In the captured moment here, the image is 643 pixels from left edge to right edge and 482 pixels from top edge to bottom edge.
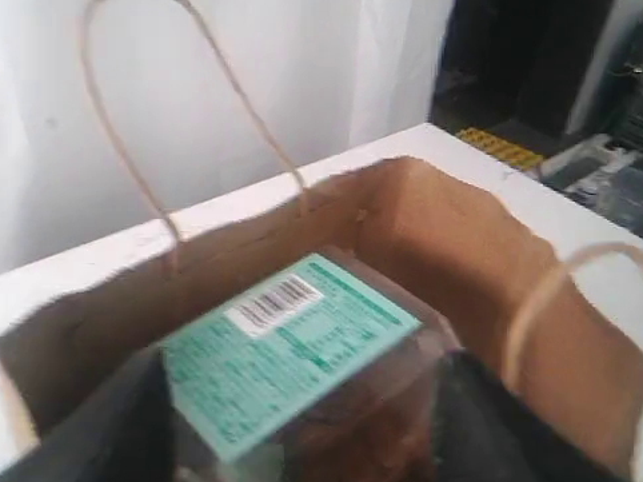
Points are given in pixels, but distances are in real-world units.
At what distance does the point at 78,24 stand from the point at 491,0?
1948 millimetres

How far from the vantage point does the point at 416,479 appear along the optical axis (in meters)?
0.23

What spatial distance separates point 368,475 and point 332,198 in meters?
0.10

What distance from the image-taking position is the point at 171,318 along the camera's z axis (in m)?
0.21

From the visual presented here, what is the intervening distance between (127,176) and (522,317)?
1.889ft

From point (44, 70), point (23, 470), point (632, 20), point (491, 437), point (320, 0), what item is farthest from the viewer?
point (632, 20)

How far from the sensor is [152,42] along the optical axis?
0.67 meters

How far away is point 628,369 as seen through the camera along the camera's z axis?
0.22 metres

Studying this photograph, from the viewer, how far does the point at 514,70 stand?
7.621ft

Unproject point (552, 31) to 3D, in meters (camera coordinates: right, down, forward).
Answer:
(0.758, -0.688, 2.185)

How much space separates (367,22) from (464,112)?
1.55 meters

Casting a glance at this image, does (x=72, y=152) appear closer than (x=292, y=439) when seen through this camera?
No

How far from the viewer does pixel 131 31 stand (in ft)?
2.13

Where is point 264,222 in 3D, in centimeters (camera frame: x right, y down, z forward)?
(-2.0, -0.6, 22.6)

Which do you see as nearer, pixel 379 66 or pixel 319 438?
pixel 319 438

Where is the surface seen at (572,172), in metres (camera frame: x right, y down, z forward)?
(0.791, -0.216, 2.113)

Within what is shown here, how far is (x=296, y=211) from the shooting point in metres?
0.24

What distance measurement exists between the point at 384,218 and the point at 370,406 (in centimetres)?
10.4

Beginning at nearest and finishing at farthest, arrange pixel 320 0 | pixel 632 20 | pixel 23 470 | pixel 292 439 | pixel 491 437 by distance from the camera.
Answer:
pixel 23 470
pixel 491 437
pixel 292 439
pixel 320 0
pixel 632 20

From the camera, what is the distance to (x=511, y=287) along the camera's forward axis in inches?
10.14

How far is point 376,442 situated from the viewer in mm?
200

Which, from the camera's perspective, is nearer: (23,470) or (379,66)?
(23,470)

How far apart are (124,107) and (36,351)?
558mm
